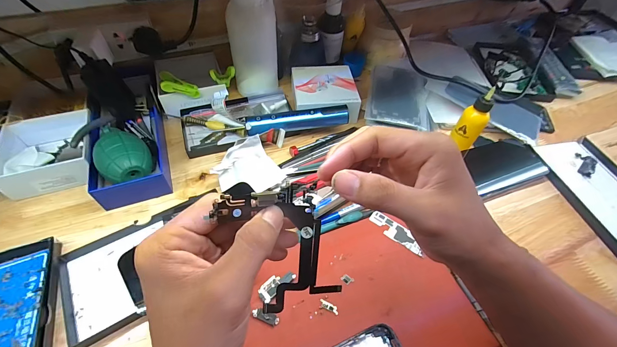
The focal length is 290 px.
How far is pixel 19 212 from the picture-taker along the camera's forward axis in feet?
1.187

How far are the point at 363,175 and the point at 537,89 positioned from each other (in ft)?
1.802

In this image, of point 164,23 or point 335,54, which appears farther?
point 335,54

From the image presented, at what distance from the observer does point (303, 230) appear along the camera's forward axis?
198 millimetres

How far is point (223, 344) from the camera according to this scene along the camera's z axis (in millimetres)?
147

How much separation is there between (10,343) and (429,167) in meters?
0.389

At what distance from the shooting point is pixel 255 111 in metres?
0.469

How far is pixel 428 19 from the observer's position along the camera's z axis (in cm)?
60.6

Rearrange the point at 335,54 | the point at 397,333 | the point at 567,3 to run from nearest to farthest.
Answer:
the point at 397,333
the point at 335,54
the point at 567,3

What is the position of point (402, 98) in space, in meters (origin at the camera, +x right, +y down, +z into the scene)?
(0.150, -0.119, 0.462)

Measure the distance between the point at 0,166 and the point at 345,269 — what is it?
438mm

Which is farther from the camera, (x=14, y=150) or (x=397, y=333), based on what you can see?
(x=14, y=150)

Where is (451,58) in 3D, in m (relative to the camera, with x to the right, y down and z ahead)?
(0.279, -0.225, 0.565)

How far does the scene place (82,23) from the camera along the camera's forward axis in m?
0.391

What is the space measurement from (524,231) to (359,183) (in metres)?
0.311

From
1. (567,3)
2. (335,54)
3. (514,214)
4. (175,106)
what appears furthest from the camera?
(567,3)

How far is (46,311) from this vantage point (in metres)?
0.279

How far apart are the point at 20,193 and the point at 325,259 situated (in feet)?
1.264

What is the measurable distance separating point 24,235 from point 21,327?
0.388ft

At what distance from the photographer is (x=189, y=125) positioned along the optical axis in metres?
0.448

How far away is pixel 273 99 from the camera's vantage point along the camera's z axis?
47.4 centimetres

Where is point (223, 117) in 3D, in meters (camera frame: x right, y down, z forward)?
(-0.130, -0.085, 0.439)
